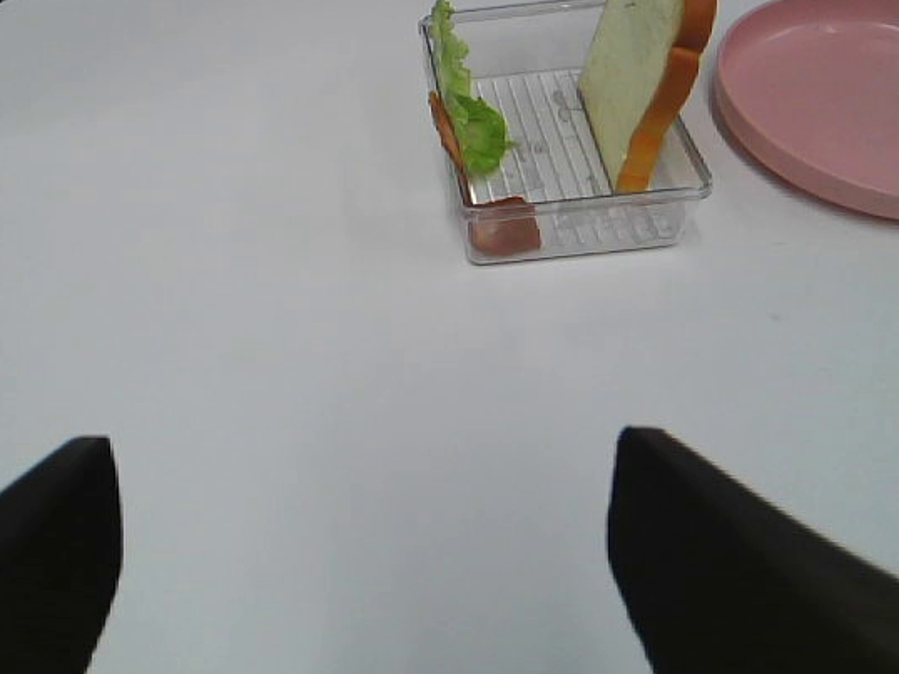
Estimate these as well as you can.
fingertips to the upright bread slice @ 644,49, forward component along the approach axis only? 37.0cm ahead.
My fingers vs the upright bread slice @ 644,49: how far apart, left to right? Probably 16.2cm right.
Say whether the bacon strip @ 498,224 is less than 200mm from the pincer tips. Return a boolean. False
